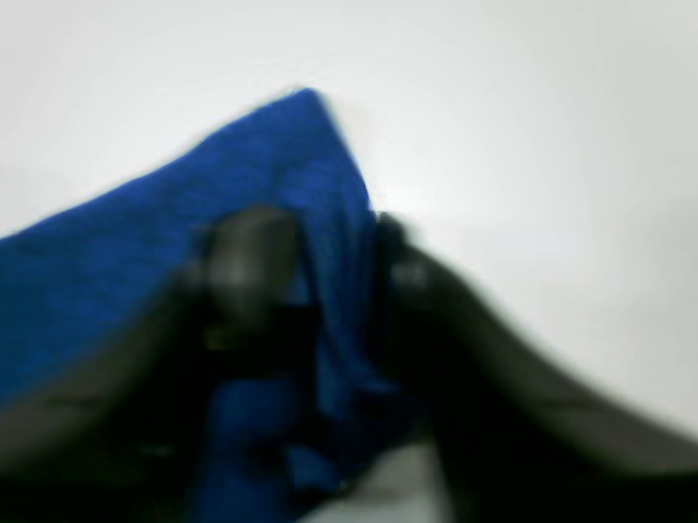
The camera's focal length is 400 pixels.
[request] Checking: how far is the spot at 477,237 from my camera right now? Tell me briefly.
[reply] Looking through the camera, the spot at 477,237 is about 10.5 centimeters away.
[request] Can you measure the spot at 638,33 to the spot at 467,93? Tell me briefly.
[reply] The 3D distance between the spot at 638,33 and the spot at 467,93 comes to 5.1 centimeters.
[request] What's the range from the camera to the spot at 379,33? Tell me briefly.
[reply] The camera sees the spot at 379,33 at a depth of 10.8 centimeters.
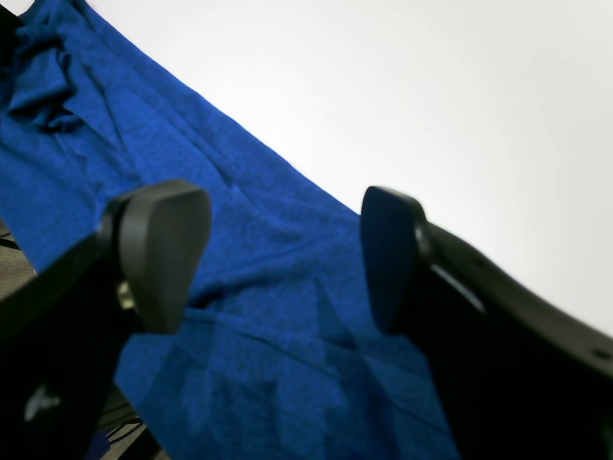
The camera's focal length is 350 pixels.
[request] Checking: how far is the spot at 310,103 from my camera right now? Tell me briefly.
[reply] Looking through the camera, the spot at 310,103 is about 24.5 centimeters away.
[request] Can you measure the spot at 467,296 to the spot at 289,356? Tell me briefly.
[reply] The 3D distance between the spot at 467,296 and the spot at 289,356 comes to 14.9 centimeters.
[request] What's the range from the camera to the spot at 467,296? Tell me briefly.
[reply] The camera sees the spot at 467,296 at a depth of 6.8 centimeters.
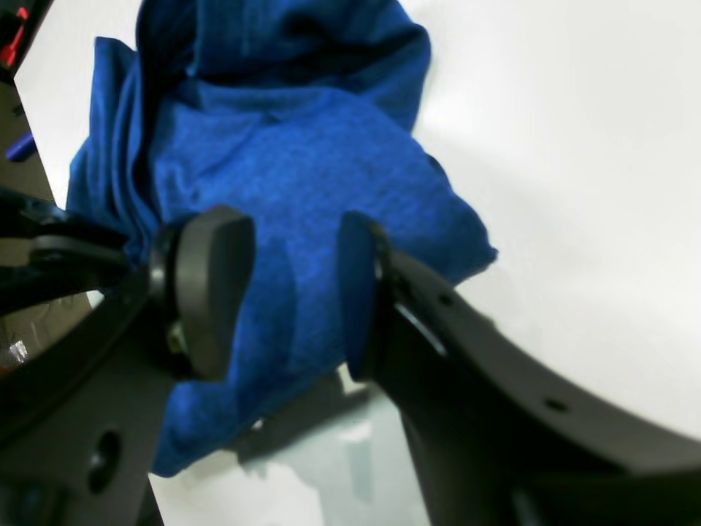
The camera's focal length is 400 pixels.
[request] Checking: how far is the spot at 589,185 from my camera right now? Tell me briefly.
[reply] Looking through the camera, the spot at 589,185 is about 13.3 centimeters away.
[request] Can you measure the spot at 4,432 to the spot at 269,360? Tell me briefly.
[reply] The 3D distance between the spot at 4,432 and the spot at 269,360 comes to 10.0 centimeters.
[request] What's the range from the camera to the spot at 318,465? Tell me briefly.
[reply] The camera sees the spot at 318,465 at a depth of 17.3 centimeters.
